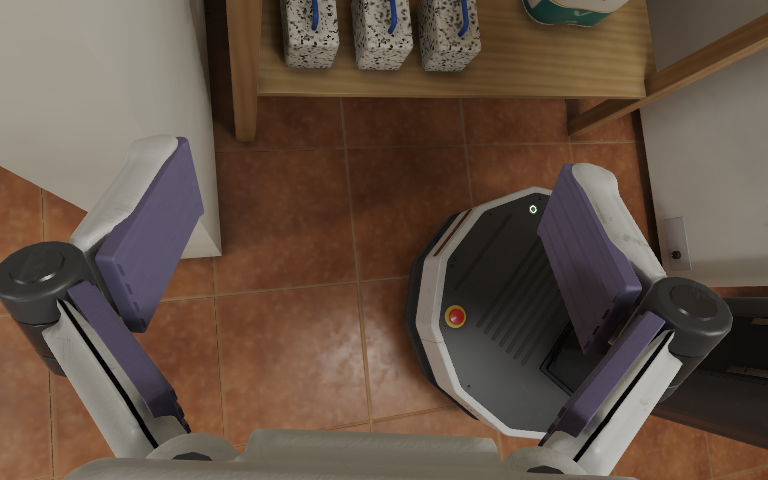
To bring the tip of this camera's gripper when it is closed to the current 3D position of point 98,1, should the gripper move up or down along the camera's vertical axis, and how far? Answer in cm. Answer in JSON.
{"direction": "up", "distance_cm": 8.4}

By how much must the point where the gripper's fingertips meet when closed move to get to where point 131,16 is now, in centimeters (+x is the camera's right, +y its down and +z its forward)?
(-13.8, -10.9, 13.8)

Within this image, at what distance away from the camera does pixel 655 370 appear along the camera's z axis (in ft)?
0.297

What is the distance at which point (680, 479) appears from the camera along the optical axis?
143.5cm

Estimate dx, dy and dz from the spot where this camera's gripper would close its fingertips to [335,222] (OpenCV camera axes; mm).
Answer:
(-120, -29, 1109)

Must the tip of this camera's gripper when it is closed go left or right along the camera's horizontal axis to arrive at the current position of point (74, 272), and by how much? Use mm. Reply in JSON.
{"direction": "left", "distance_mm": 53}

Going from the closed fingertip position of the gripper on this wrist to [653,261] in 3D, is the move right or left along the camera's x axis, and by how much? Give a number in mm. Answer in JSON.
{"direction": "right", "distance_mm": 59}

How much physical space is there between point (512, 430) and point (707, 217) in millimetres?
786

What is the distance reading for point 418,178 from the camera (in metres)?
1.318

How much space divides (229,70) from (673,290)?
127.5 centimetres

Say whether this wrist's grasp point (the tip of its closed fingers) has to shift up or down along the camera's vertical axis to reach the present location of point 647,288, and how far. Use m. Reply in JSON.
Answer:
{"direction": "down", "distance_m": 0.025}

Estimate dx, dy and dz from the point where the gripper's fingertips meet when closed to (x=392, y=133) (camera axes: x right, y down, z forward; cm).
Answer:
(2.5, -26.9, 117.6)

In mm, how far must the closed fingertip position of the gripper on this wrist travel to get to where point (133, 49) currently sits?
213

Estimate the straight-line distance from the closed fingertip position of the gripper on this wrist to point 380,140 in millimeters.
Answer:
1191

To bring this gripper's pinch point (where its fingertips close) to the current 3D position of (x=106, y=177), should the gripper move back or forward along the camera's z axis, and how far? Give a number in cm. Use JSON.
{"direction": "forward", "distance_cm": 23.7}

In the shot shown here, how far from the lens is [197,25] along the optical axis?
0.877 metres

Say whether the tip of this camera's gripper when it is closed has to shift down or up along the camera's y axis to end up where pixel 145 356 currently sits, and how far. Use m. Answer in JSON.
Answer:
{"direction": "down", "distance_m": 0.034}

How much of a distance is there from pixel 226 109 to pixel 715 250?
1.298m

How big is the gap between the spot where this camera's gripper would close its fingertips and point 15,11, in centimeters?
13.4

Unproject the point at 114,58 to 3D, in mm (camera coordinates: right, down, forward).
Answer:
(-123, -83, 225)
